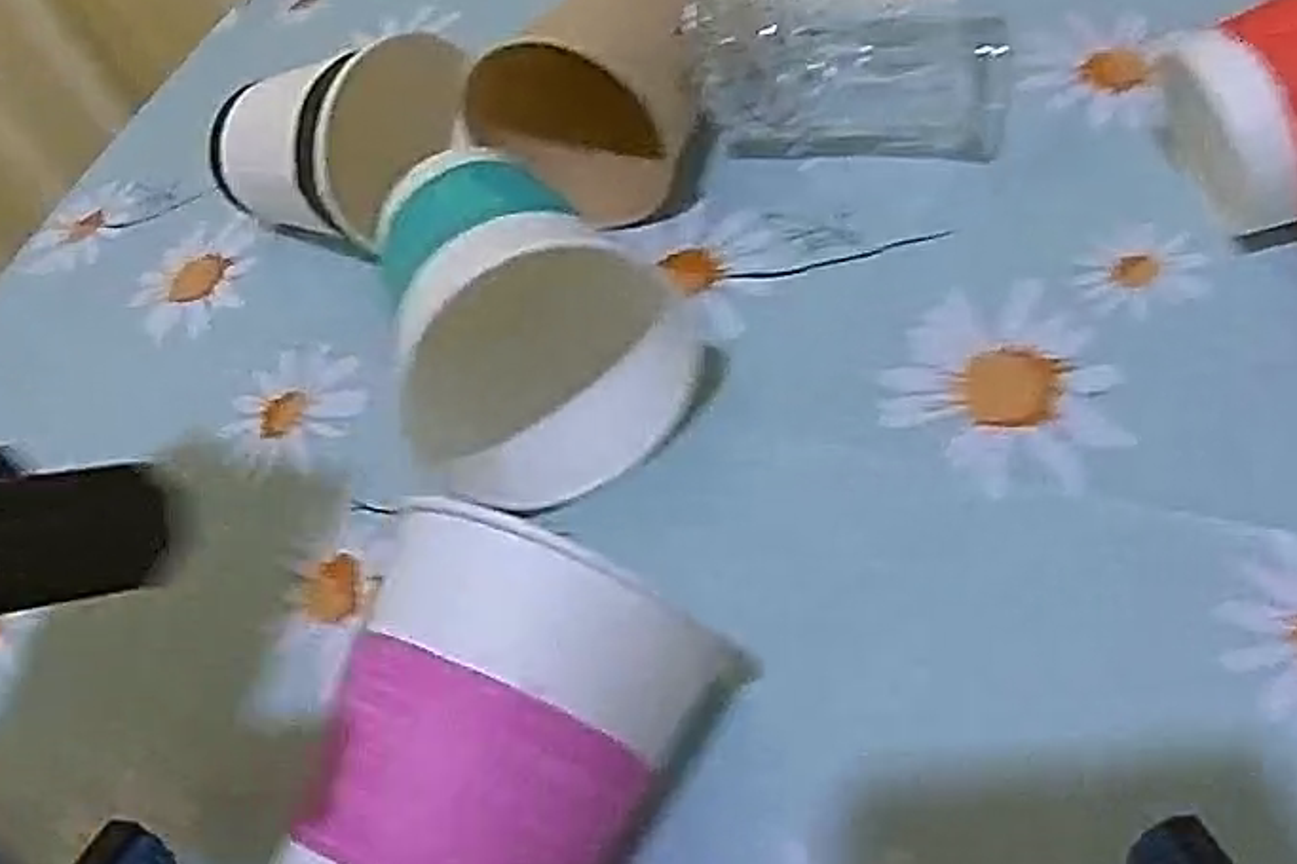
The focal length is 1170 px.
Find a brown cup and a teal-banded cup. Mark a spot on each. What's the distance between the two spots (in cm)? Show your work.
Brown cup: at (585, 97), depth ≈ 34.2 cm
Teal-banded cup: at (555, 356), depth ≈ 28.2 cm
Difference in the image plane ≈ 8.9 cm
Depth difference = 34.2 − 28.2 = 6.0 cm
Total distance = √(difference in the image plane² + depth difference²) = √(8.9² + 6.0²) = 10.7 cm
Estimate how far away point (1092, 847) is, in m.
0.216
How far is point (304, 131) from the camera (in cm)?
33.9
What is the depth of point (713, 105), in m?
0.334
